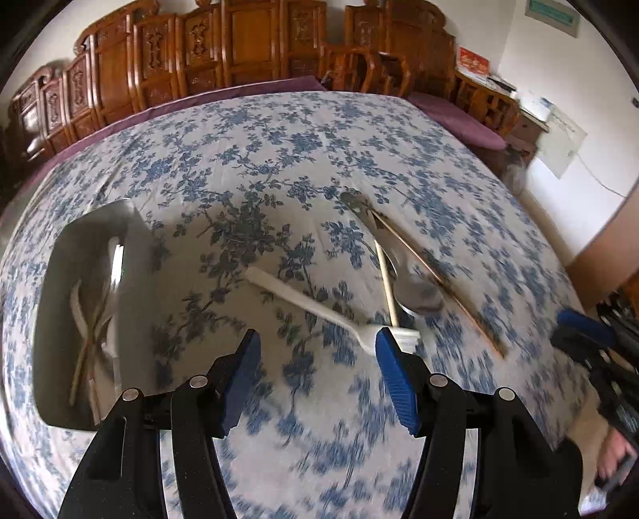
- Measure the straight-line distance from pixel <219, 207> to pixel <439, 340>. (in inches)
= 10
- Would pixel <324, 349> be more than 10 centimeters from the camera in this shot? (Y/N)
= Y
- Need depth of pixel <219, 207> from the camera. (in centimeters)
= 25
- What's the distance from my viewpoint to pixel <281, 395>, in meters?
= 0.16
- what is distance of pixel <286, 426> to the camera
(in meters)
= 0.14
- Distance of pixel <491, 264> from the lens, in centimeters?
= 24
